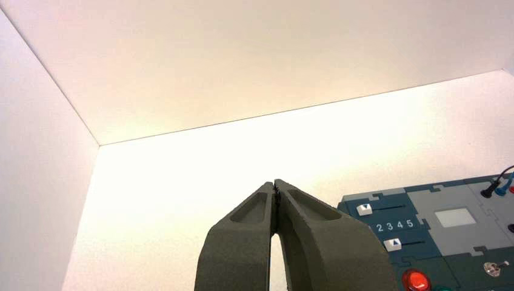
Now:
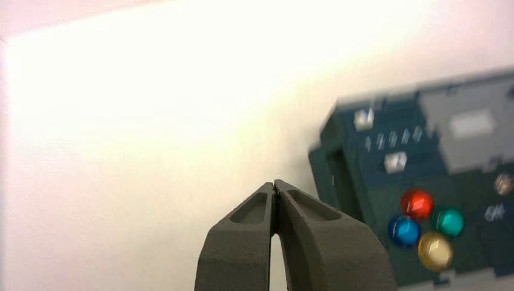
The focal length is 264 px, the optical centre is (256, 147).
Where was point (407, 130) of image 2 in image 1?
[400, 223]
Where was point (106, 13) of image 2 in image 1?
[172, 132]
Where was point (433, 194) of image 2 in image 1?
[430, 275]
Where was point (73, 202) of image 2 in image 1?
[123, 276]
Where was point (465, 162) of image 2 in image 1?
[454, 249]
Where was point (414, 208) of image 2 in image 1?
[415, 286]
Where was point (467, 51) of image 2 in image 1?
[450, 163]
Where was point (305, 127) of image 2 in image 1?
hidden
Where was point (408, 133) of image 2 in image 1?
[401, 224]
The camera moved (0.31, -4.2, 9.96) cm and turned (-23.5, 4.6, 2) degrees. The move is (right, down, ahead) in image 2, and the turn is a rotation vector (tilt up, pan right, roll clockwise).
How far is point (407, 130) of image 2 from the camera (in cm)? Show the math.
Match in image 1: (400, 223)
Lens distortion: small
Corrected for the turn = (400, 223) rotated by (23.5, -4.6, -2) degrees = (371, 107)
Disparity in x = 371 − 407 = -36 px
Pixels from centre = 371 − 256 = 115 px
Depth = (focal length × move right − pixels from centre × move ahead) ÷ disparity = (264 × 0.31 − 115 × 9.96) ÷ (-36) = (81.84 − 1145.4) ÷ (-36) = -1063.56 ÷ (-36) = 29.5 cm
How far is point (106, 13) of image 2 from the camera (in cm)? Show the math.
Match in image 1: (172, 132)
Lens distortion: small
Corrected for the turn = (172, 132) rotated by (23.5, -4.6, -2) degrees = (134, 15)
Disparity in x = 134 − 106 = 28 px
Pixels from centre = 134 − 256 = -122 px
Depth = (focal length × move right − pixels from centre × move ahead) ÷ disparity = (264 × 0.31 − (-122) × 9.96) ÷ 28 = (81.84 − (-1215.12)) ÷ 28 = 1296.96 ÷ 28 = 46.3 cm
